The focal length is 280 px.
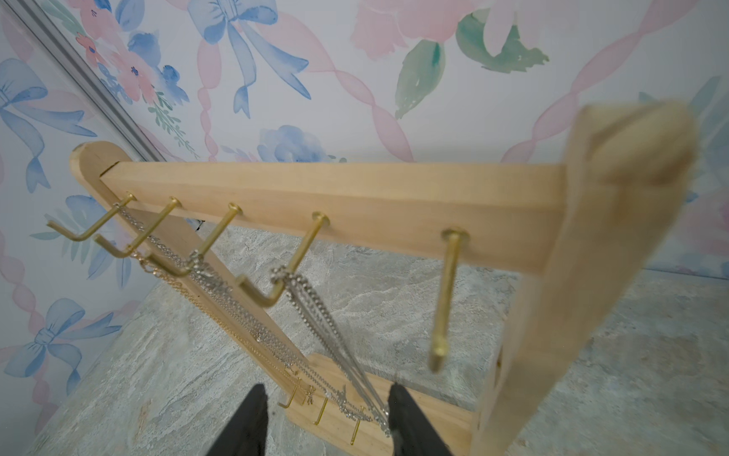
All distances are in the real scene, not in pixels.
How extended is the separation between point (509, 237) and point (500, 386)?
0.070 metres

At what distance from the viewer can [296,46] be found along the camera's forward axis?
14.12 inches

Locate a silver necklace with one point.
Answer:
[317, 307]

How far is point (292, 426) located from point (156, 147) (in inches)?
24.86

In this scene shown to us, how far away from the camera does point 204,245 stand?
0.313 feet

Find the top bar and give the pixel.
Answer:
(339,198)

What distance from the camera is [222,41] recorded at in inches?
15.02

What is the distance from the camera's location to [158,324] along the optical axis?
0.528m

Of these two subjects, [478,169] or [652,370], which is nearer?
[478,169]

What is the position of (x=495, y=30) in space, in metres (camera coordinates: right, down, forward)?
(0.122, -0.175, 0.292)

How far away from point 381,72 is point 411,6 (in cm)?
6.8

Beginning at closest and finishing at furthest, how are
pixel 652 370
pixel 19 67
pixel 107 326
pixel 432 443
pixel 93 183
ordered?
1. pixel 432 443
2. pixel 93 183
3. pixel 652 370
4. pixel 19 67
5. pixel 107 326

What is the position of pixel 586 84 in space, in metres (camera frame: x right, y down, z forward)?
(0.209, -0.127, 0.302)

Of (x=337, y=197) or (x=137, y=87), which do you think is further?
(x=137, y=87)

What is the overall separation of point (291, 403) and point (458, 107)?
416 millimetres

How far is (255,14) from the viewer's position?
34.4cm

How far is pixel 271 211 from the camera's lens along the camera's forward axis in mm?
98

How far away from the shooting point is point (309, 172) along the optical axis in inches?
3.55

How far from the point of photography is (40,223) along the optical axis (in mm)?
460
